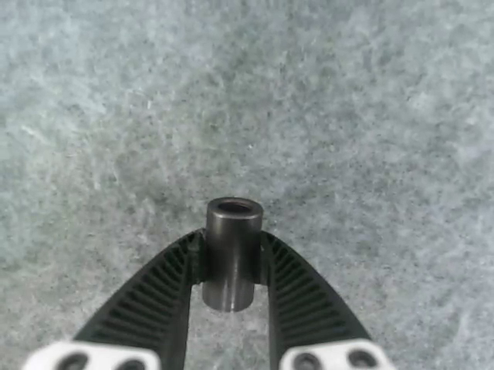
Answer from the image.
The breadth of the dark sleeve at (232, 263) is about 0.018m.
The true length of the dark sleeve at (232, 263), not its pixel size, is 0.038m.
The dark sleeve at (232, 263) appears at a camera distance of 0.113m.
